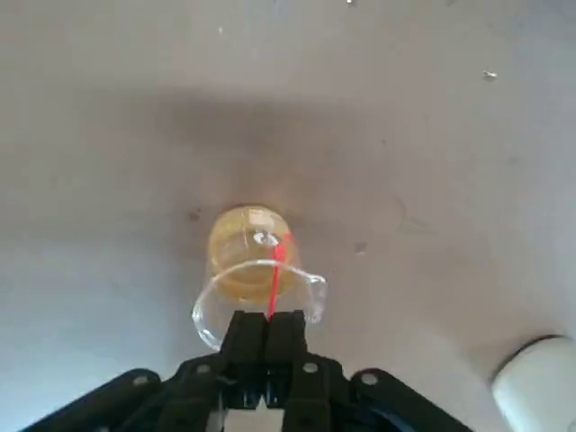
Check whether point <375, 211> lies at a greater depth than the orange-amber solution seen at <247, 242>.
Yes.
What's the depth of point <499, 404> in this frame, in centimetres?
42.9 centimetres.
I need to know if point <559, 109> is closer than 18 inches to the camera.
Yes.
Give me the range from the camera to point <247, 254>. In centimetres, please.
22.0 centimetres.
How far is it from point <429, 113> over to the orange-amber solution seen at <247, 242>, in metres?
0.175 metres.
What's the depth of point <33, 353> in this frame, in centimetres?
31.7 centimetres.
